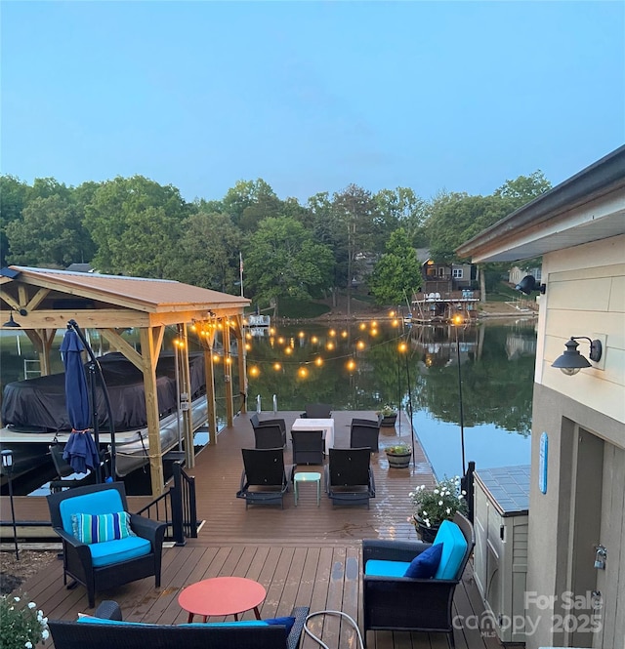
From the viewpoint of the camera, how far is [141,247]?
3847 cm

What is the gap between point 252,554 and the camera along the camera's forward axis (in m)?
4.95

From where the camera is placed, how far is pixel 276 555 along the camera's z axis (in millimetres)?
4914

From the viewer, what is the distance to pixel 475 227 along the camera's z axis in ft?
144

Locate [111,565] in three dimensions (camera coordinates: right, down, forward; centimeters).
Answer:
(-182, 219, 411)

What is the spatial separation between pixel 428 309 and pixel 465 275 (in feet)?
21.8

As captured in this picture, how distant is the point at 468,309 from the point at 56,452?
3989 cm

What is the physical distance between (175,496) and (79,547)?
123 cm

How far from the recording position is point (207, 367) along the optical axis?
9375 mm

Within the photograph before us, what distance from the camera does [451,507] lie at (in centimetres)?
438

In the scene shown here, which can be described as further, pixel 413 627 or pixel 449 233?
pixel 449 233

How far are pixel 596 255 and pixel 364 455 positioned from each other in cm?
461

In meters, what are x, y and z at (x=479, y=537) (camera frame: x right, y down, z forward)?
(1.48, 1.88, 4.01)

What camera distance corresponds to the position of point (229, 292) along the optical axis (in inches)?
1524

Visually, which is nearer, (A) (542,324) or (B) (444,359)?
(A) (542,324)

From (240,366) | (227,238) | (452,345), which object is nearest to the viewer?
(240,366)

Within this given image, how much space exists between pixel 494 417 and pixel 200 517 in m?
11.2

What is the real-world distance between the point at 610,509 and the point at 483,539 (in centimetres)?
152

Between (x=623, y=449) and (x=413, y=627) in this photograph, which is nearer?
(x=623, y=449)

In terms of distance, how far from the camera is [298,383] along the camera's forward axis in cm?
2003

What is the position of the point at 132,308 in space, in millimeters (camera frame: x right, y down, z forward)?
(-2541, -220, 6391)

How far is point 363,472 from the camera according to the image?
655 centimetres

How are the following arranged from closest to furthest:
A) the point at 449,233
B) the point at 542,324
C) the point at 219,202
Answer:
the point at 542,324 → the point at 449,233 → the point at 219,202
